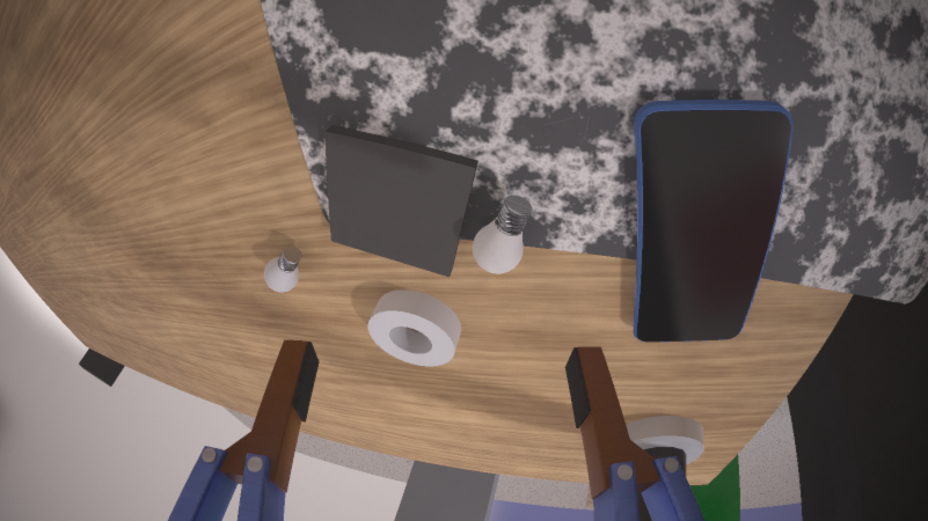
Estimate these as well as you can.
Question: The tile is how far from the camera? Reply in plain English.
Answer: From the lens, the tile is about 19.9 centimetres away.

Question: How much space is there between your fingertips and the bulb at (503, 236)? Reply in plain English.
Answer: The distance separating the bulb at (503, 236) from the fingertips is 7.6 centimetres.

Question: What is the separation between the fingertips and the phone? Reply in plain English.
Answer: Distance from the fingertips to the phone: 13.4 centimetres.

Question: left or right of the jaws: the roll of tape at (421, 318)
Reply in plain English.
Answer: In the photo, the roll of tape is found to the left of the gripper.

